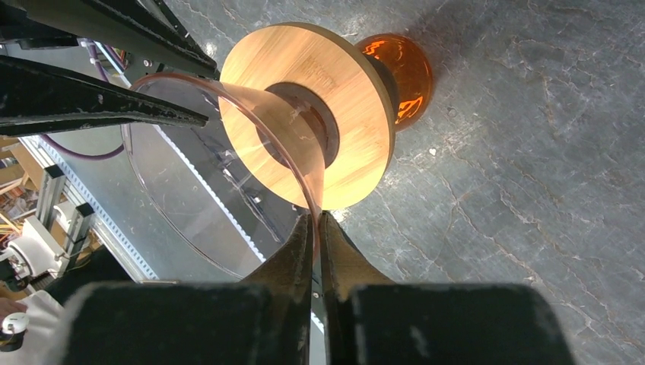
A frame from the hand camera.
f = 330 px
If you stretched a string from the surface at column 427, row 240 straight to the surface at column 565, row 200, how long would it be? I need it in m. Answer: approx. 0.132 metres
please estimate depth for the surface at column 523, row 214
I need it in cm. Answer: approx. 29.8 centimetres
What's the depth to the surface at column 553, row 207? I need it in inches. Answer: approx. 11.2 inches
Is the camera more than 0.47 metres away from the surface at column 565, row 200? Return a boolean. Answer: false
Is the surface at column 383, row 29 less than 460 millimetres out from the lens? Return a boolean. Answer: true
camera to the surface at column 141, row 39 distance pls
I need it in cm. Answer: approx. 11.5 centimetres
